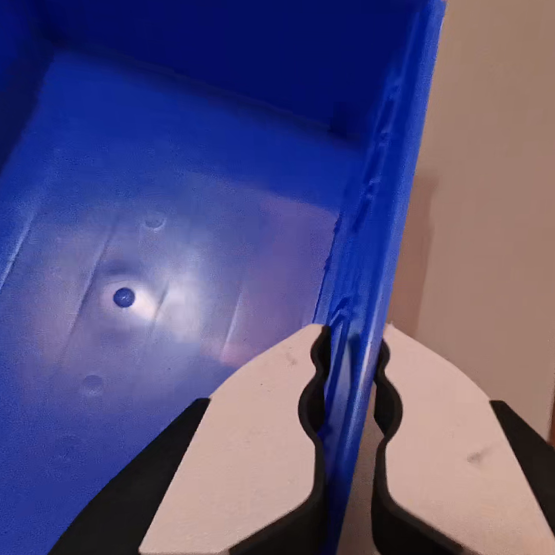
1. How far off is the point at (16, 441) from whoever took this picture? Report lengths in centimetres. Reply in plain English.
Along the camera's viewing axis, the point at (16, 441) is 19 cm out.
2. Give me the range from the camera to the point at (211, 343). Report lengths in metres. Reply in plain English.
The point at (211, 343) sits 0.21 m from the camera.
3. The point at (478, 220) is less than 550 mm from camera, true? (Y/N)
Y
